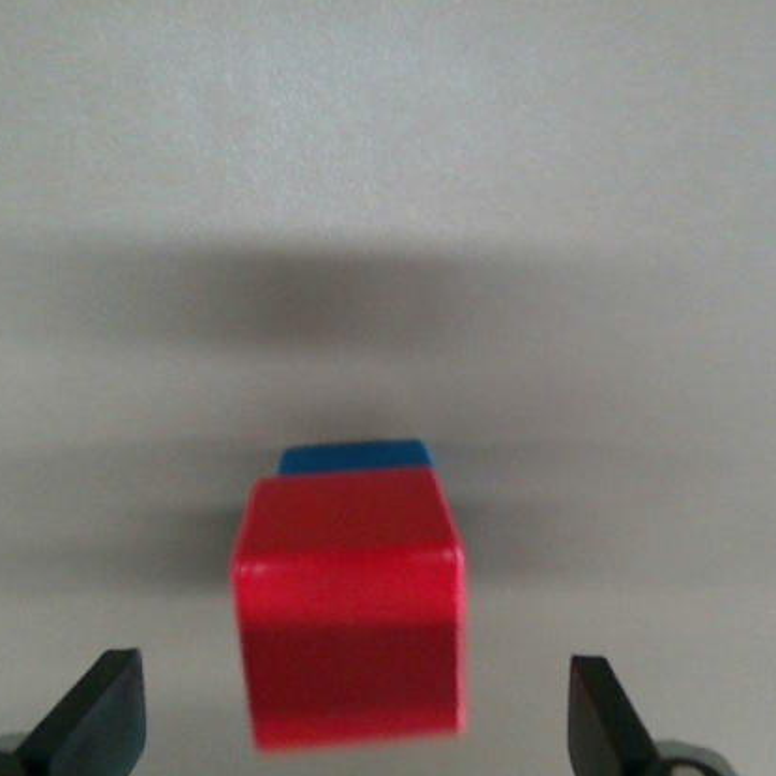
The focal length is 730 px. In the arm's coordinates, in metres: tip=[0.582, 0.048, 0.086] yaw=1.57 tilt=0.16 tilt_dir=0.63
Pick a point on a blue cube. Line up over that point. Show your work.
Blue cube: pixel (354, 455)
Going straight down, the gripper lands at: (362, 670)
Gap right in the image ≈ 0.002 m
Gap up in the image ≈ 0.024 m
Image right, in the arm's axes = (cos(yaw), sin(yaw)) = (cos(1.57), sin(1.57)) = (0.001, 1.000)
Image up, in the arm's axes = (-sin(yaw), cos(yaw)) = (-1.000, 0.001)
Move = gap right × image right + gap up × image up = 0.002 × (0.001, 1.000) + 0.024 × (-1.000, 0.001) = (-0.024, 0.002) m
Target = tip + move = (0.582, 0.048) + (-0.024, 0.002) = (0.558, 0.050) m
Length of the move = √((-0.024)² + 0.002²) = 0.024 m
Lined up already (within 0.02 m)? 0.024 ≥ 0.02, so no
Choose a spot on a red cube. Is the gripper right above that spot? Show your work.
Red cube: pixel (354, 606)
Going straight down, the gripper lands at: (362, 670)
Gap right in the image ≈ -0.001 m
Gap up in the image ≈ 0.018 m
Image right, in the arm's axes = (cos(yaw), sin(yaw)) = (cos(1.57), sin(1.57)) = (0.001, 1.000)
Image up, in the arm's axes = (-sin(yaw), cos(yaw)) = (-1.000, 0.001)
Move = gap right × image right + gap up × image up = -0.001 × (0.001, 1.000) + 0.018 × (-1.000, 0.001) = (-0.018, -0.001) m
Target = tip + move = (0.582, 0.048) + (-0.018, -0.001) = (0.564, 0.047) m
Length of the move = √((-0.018)² + (-0.001)²) = 0.018 m
Lined up (within 0.02 m)? 0.018 < 0.02, so yes
